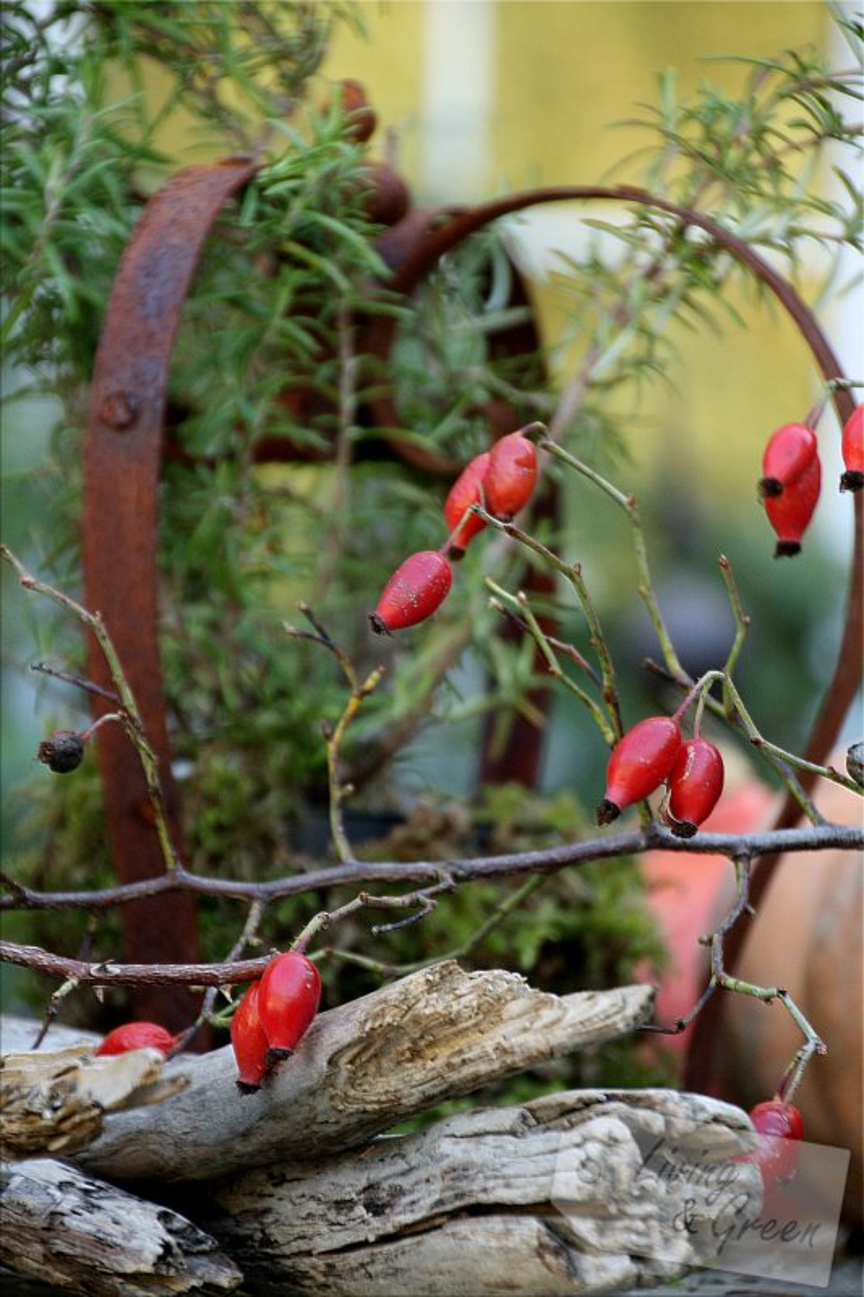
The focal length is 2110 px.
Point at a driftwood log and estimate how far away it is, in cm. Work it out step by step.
Pixel: (359, 1072)
Endpoints: (81, 1164), (650, 989)
Apparent size = √((650 − 81)² + (1164 − 989)²) = 595 px
Physical size ≈ 9.1 cm
Distance from the camera = focal length × physical size ÷ apparent size = 2110 × 9.1 ÷ 595 = 32.3 cm
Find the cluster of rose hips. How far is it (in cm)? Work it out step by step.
Pixel: (469, 490)
Endpoints: (380, 633), (527, 428)
Apparent size = √((527 − 380)² + (633 − 428)²) = 252 px
Physical size ≈ 4.1 cm
Distance from the camera = focal length × physical size ÷ apparent size = 2110 × 4.1 ÷ 252 = 34.3 cm
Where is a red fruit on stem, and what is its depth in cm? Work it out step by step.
Pixel: (639, 764)
Endpoints: (598, 822), (671, 717)
Apparent size = √((671 − 598)² + (822 − 717)²) = 128 px
Physical size ≈ 1.9 cm
Distance from the camera = focal length × physical size ÷ apparent size = 2110 × 1.9 ÷ 128 = 31.3 cm
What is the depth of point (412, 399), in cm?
52.7
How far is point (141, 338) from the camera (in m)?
0.386
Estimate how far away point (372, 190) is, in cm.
44.4
